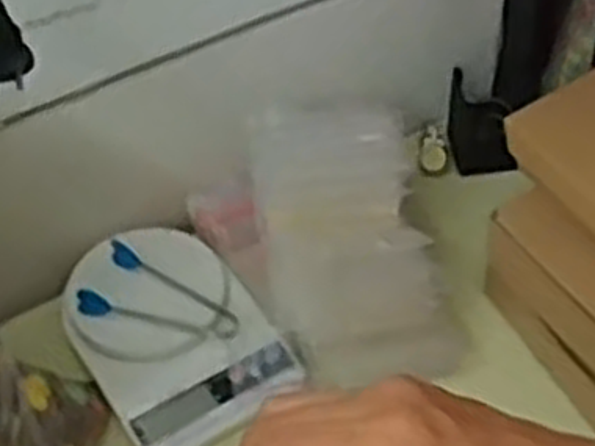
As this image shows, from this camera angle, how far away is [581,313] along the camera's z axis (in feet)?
2.440

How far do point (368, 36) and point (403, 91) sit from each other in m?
0.060

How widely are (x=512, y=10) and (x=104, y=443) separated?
0.472 meters

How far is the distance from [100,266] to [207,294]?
0.081m

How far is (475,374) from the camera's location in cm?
81.6

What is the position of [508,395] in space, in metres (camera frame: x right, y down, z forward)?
(0.154, 0.126, 0.822)

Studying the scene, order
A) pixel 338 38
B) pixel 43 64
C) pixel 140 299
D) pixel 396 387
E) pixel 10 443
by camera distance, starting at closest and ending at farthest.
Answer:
pixel 396 387 → pixel 10 443 → pixel 43 64 → pixel 140 299 → pixel 338 38

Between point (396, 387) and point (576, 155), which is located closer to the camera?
point (396, 387)

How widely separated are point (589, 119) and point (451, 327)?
0.178 metres

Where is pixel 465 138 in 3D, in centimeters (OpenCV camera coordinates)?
(14.4, -7.3, 96.3)

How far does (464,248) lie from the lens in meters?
0.923

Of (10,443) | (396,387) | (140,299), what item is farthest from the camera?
(140,299)

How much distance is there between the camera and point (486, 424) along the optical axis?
0.381 m

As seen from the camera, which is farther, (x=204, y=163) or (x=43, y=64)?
(x=204, y=163)

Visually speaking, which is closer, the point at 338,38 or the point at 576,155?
the point at 576,155

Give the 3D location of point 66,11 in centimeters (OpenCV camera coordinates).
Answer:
(-14.5, -13.3, 72.0)

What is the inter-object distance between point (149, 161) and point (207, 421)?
0.220 metres

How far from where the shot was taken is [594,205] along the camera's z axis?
2.423ft

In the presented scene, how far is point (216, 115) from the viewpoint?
92.5 centimetres

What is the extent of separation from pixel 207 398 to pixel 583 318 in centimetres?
27.0

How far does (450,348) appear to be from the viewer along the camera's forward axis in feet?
2.655

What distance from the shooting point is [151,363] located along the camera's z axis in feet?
2.687

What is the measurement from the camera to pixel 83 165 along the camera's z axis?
0.903 m
